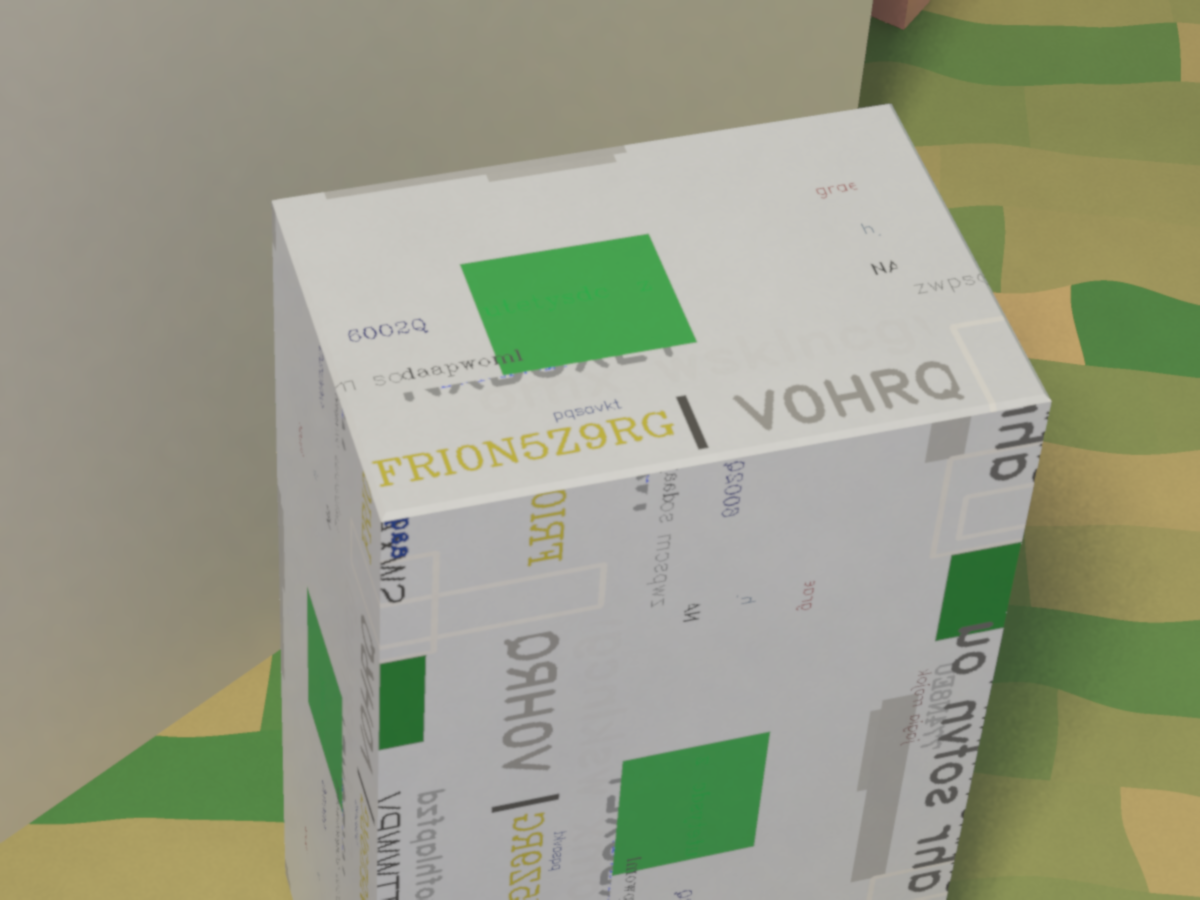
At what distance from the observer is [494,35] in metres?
0.57

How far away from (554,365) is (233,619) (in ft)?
0.55

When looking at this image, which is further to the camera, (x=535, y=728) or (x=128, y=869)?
(x=128, y=869)

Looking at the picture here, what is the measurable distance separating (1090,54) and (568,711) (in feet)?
1.08

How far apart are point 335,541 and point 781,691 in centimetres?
6.7

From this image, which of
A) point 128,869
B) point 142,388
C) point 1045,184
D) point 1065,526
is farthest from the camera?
point 1045,184

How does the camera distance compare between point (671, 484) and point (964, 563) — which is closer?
point (671, 484)

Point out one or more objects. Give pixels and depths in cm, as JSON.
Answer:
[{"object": "box", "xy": [643, 522], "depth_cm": 45.2}]

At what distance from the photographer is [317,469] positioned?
0.48 metres

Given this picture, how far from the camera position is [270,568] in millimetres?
608

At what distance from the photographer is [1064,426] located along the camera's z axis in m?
0.68

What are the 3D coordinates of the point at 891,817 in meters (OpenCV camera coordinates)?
(0.044, 0.056, 0.518)

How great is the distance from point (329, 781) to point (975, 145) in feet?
0.89

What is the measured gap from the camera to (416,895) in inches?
19.56

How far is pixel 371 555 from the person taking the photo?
44.8cm

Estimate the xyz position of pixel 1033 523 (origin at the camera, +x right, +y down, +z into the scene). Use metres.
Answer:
(0.083, 0.014, 0.658)

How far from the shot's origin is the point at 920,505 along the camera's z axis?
1.530 feet

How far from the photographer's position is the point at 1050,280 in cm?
70.6
